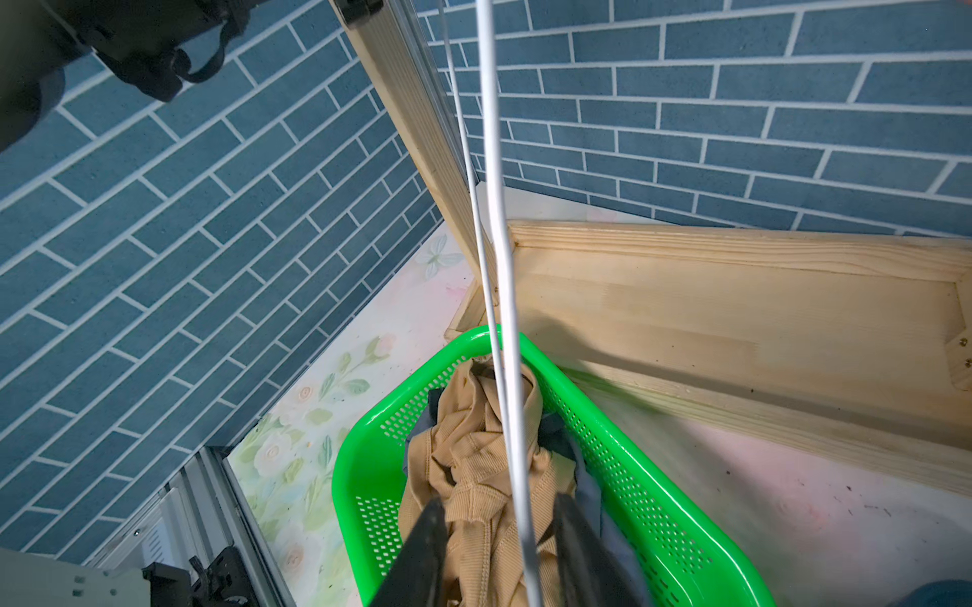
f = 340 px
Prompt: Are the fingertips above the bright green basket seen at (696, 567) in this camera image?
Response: Yes

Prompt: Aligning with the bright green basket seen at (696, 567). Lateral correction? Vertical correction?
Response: Right 16.8 cm, down 21.2 cm

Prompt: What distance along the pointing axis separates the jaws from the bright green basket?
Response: Approximately 10.4 cm

